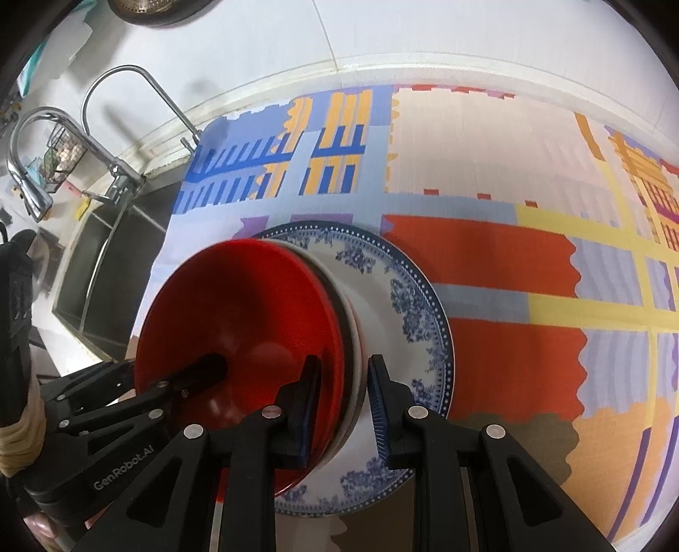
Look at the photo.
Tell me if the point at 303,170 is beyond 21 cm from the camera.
yes
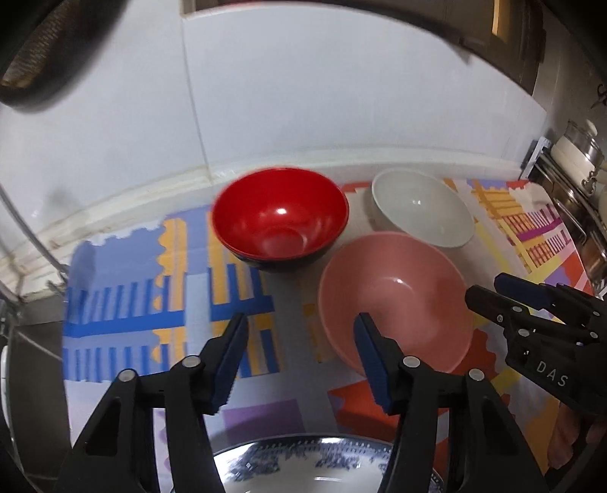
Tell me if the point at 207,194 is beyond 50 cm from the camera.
no
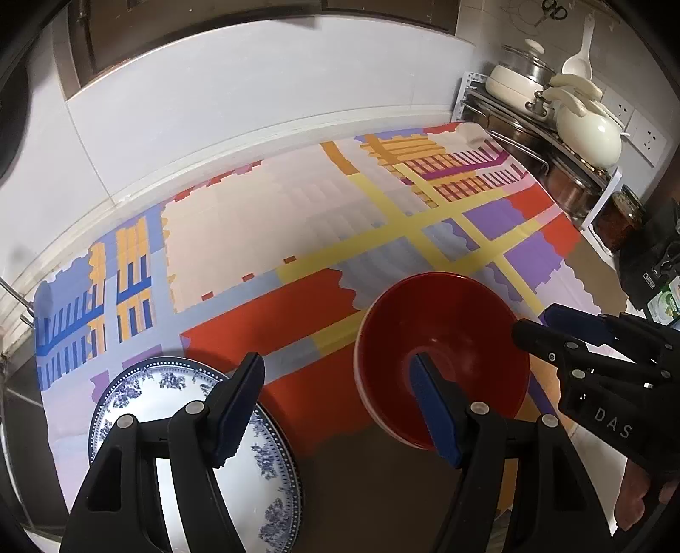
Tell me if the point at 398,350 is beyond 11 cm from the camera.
yes
